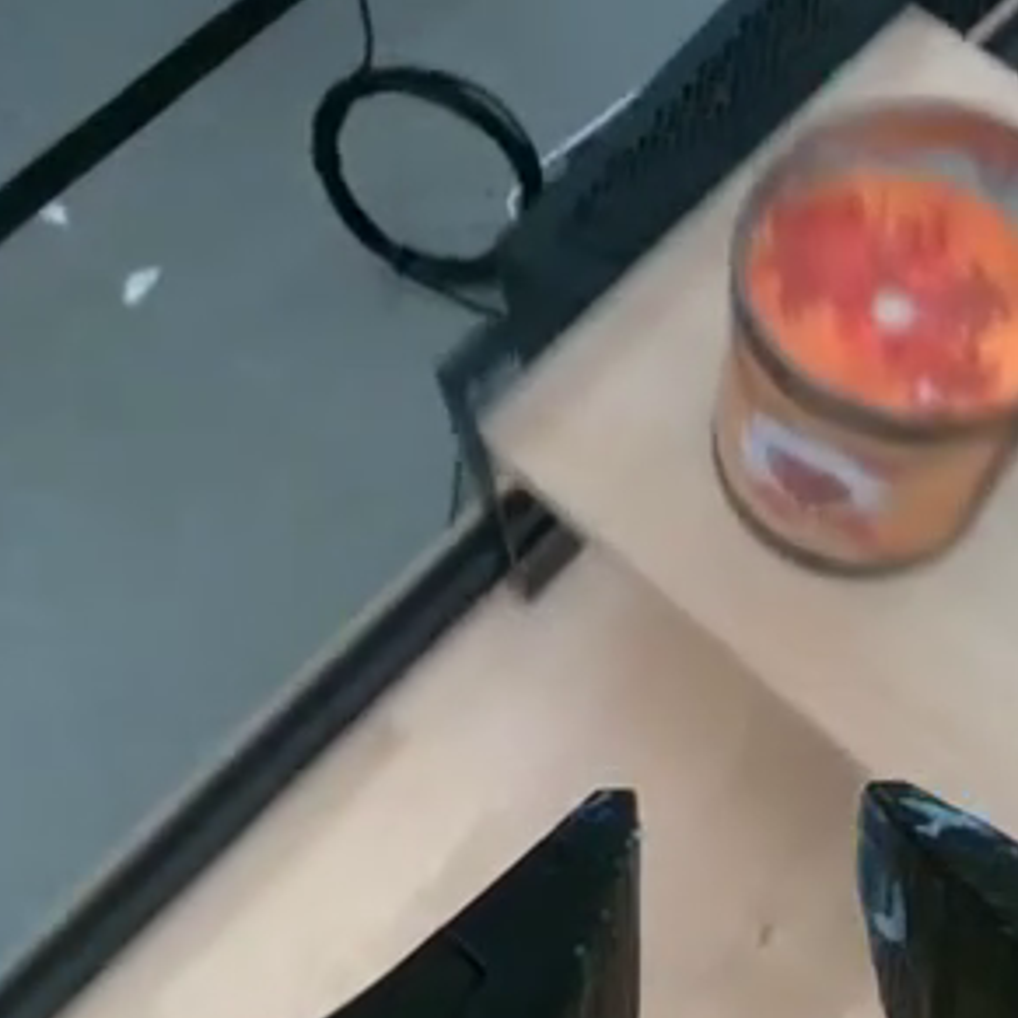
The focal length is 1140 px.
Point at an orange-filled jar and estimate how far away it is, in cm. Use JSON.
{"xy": [918, 271], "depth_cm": 22.6}
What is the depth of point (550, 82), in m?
1.560
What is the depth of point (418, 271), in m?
1.447
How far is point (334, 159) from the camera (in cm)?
133.3
